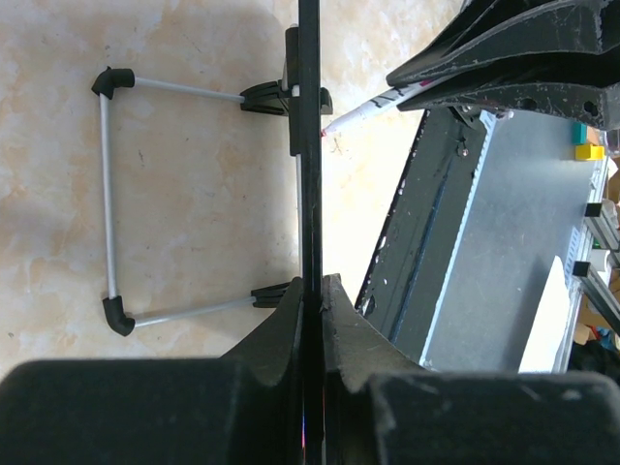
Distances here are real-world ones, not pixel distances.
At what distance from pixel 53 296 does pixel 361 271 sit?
0.255 meters

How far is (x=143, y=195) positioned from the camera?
0.265m

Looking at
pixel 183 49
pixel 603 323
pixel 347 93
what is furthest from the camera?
pixel 603 323

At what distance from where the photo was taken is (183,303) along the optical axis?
0.285 m

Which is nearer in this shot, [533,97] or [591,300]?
[533,97]

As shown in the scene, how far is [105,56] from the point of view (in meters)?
0.247

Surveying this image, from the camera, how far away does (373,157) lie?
0.405 meters

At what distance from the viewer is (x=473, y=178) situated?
1.704 ft

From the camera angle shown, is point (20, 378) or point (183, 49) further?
point (183, 49)

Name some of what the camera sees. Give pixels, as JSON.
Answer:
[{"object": "wire stand", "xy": [107, 194]}]

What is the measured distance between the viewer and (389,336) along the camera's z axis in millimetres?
429

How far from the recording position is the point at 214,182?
29.6cm

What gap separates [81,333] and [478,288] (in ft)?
1.497

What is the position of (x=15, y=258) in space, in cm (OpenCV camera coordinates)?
(-15.7, 1.4, 22.3)

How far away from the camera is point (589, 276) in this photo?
0.764 m

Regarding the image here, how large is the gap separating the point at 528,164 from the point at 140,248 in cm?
57.4

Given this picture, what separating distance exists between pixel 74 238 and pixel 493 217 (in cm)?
49.8

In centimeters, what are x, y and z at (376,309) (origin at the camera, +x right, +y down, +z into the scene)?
(6.6, 7.6, 41.5)
